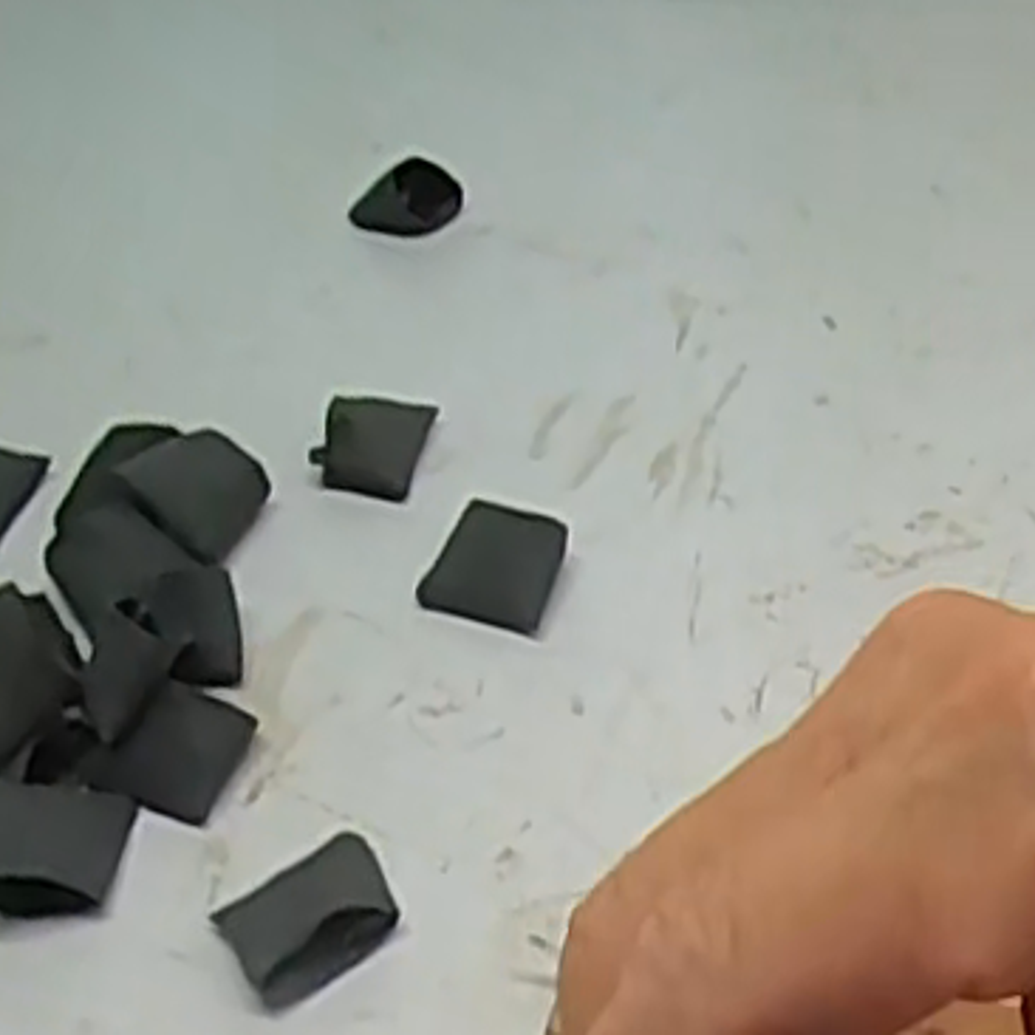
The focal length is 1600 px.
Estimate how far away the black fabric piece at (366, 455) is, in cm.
54.2
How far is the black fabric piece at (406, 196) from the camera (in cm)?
63.8
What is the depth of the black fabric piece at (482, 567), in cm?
49.4
